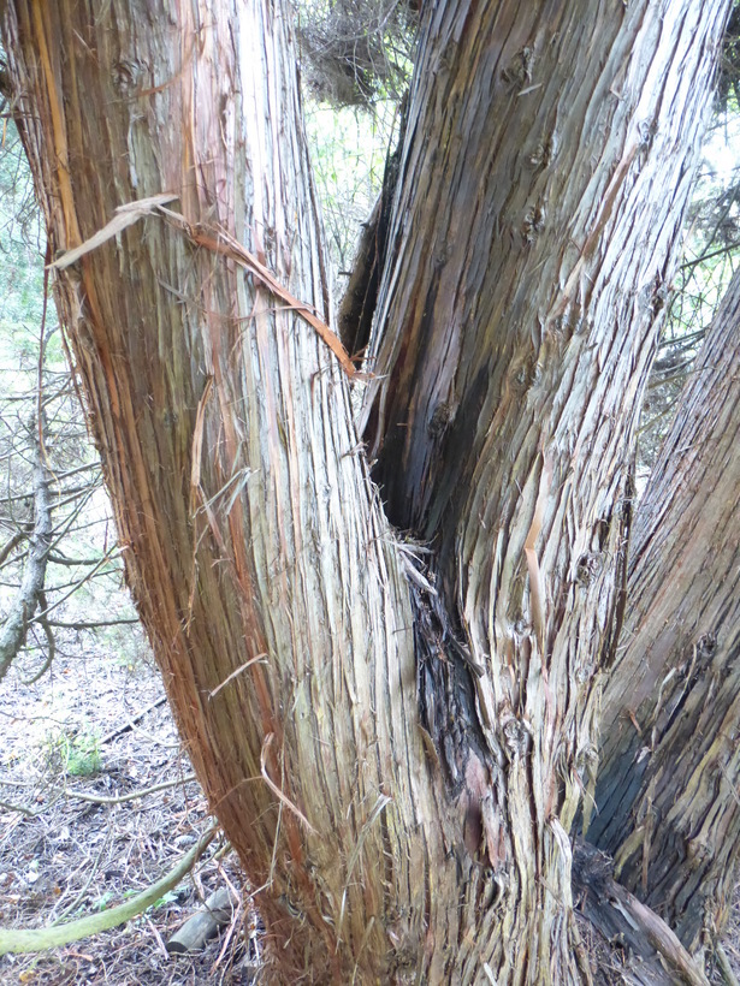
Q1. Camera distance of the peeling bark strip at (213, 245)?
A1. 74.4 centimetres

